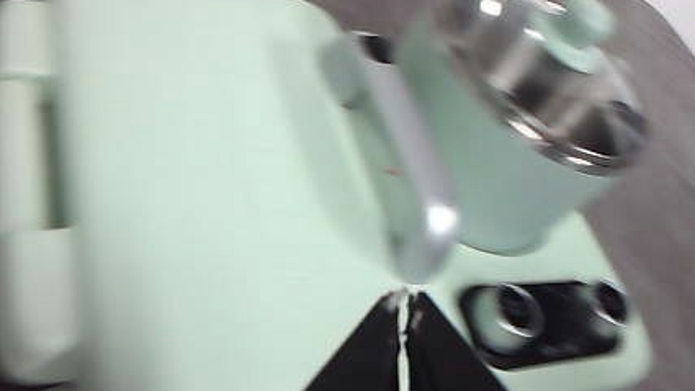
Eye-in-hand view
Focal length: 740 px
With a tolerance of 4.4 centimetres, is the gripper pointed at the lid? Yes or no?
no
